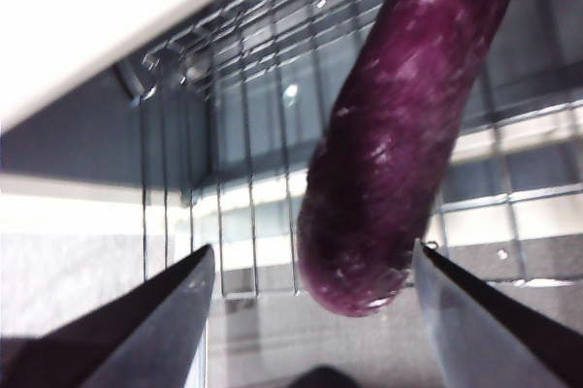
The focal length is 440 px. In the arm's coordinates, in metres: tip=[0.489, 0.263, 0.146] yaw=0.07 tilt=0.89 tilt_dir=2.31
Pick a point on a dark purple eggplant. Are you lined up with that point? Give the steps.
Dark purple eggplant: pixel (382, 152)
Going straight down, the gripper lands at: (317, 254)
Error right in the picture ≈ 0.027 m
Error up in the picture ≈ 0.026 m
Picture right, in the arm's axes = (cos(yaw), sin(yaw)) = (cos(0.07), sin(0.07)) = (0.998, 0.070)
Picture up, in the arm's axes = (-sin(yaw), cos(yaw)) = (-0.070, 0.998)
Move = error right × picture right + error up × picture up = 0.027 × (0.998, 0.070) + 0.026 × (-0.070, 0.998) = (0.025, 0.028) m
Goal = tip + move = (0.489, 0.263) + (0.025, 0.028) = (0.514, 0.291) m
Distance to move = √(0.025² + 0.028²) = 0.038 m
Lined up (within 0.02 m)? 0.038 ≥ 0.02, so no
